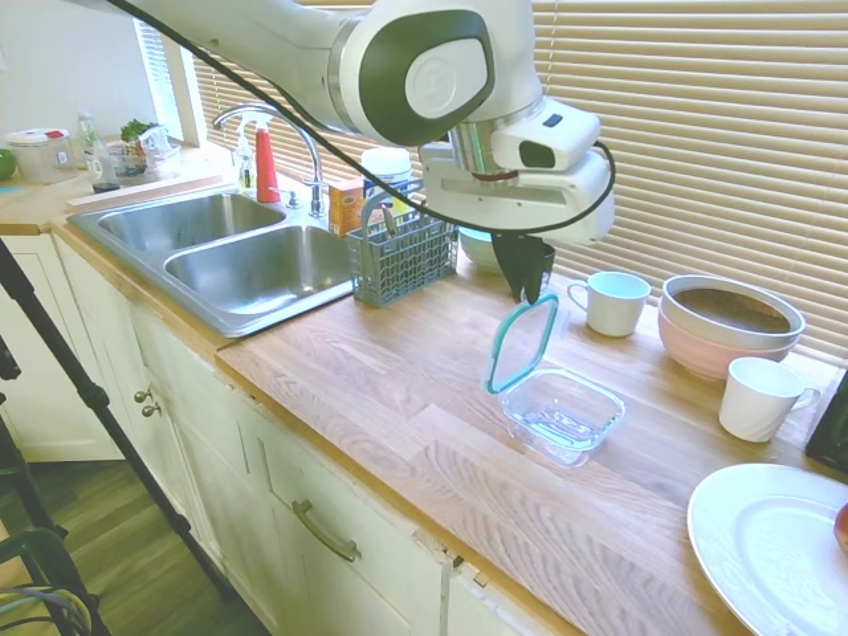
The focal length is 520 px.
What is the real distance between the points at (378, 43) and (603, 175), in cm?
21.3
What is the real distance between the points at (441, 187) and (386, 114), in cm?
18.8
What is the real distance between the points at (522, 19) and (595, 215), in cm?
16.2
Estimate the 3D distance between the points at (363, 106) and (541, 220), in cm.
20.3
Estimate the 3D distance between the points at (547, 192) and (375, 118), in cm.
17.8
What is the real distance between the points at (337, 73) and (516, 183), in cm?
18.9
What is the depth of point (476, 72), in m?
0.365
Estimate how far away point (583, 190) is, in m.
0.425
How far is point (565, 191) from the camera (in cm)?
44.7
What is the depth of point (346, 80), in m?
0.360
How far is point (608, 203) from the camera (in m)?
0.445
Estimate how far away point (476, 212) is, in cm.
52.8
